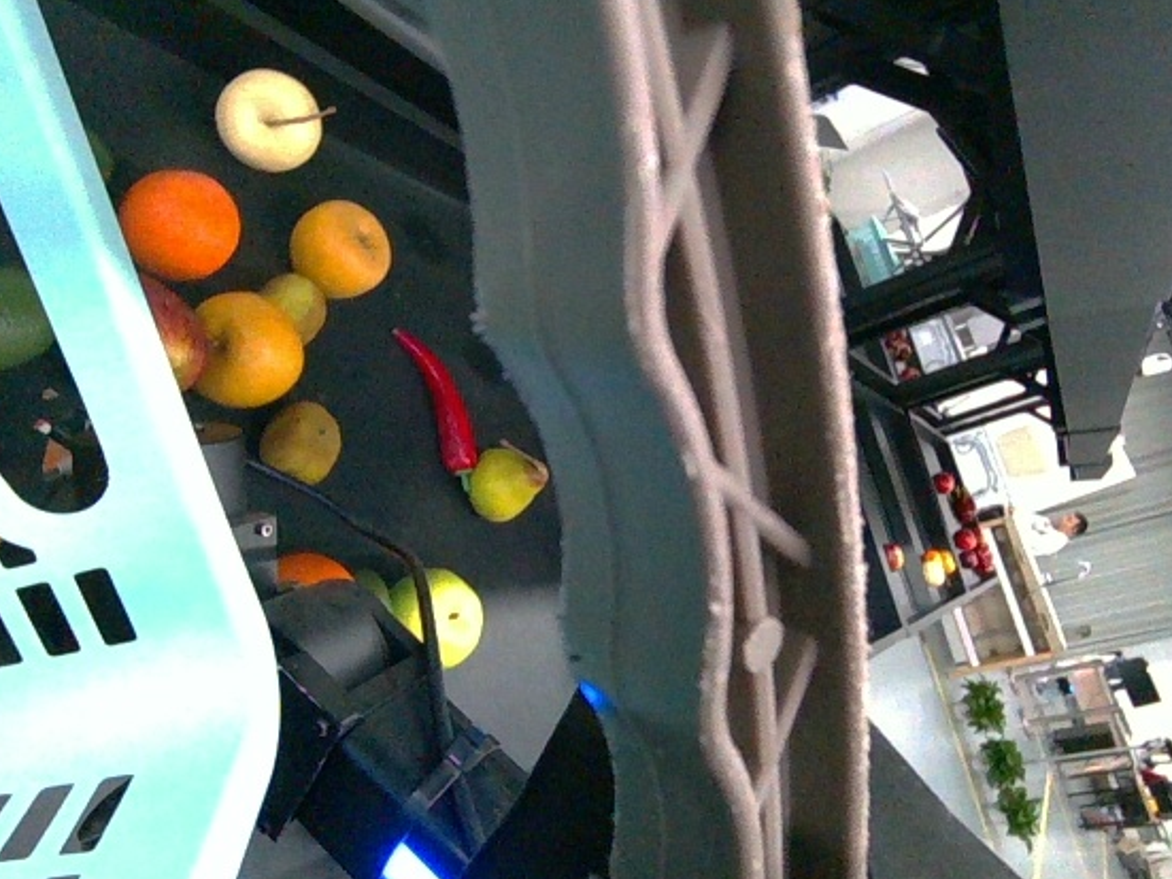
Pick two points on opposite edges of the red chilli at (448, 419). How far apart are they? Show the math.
Physical size ≈ 13.6 cm
Edges: (417, 338), (468, 469)
Apparent size = √((468 − 417)² + (469 − 338)²) = 141 px
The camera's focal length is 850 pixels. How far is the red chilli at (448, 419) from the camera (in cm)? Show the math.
Depth = focal length × physical size ÷ apparent size = 850 × 13.6 ÷ 141 = 82.0 cm
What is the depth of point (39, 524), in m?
0.223
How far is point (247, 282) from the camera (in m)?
0.667
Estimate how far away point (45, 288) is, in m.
0.198
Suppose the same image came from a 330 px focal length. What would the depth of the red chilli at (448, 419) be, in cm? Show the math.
Depth = focal length × physical size ÷ apparent size = 330 × 13.6 ÷ 141 = 31.8 cm
